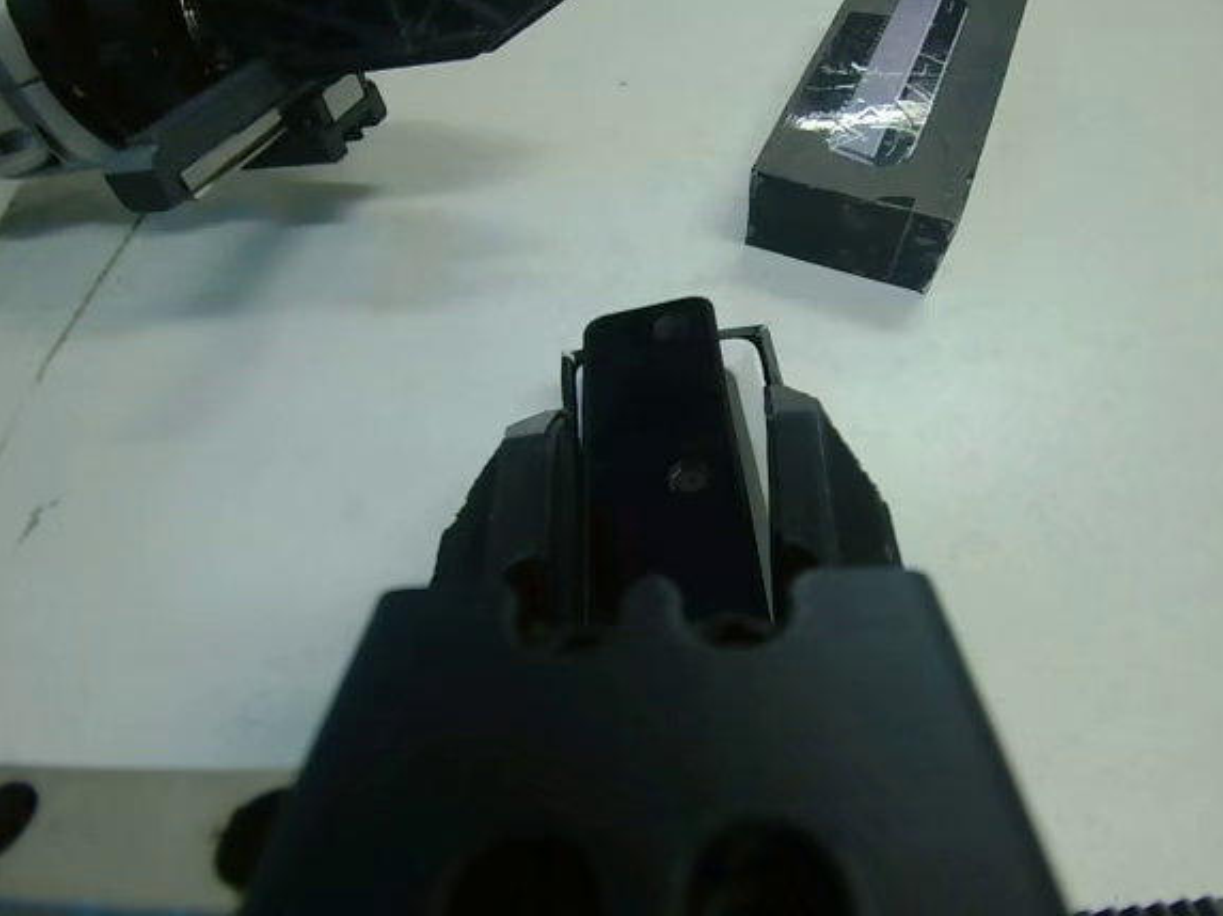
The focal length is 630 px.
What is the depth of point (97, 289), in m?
0.194
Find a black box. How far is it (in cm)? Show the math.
Pixel: (863, 178)
Edge pixels: (796, 89), (982, 145)
Span in the image = sqrt((982 - 796)^2 + (145 - 89)^2) = 194 px
Real span: about 5.3 cm
Depth = focal length * real span / span in the image = 630 * 5.3 / 194 = 17.2 cm
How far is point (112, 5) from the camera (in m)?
0.150
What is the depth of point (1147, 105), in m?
0.212
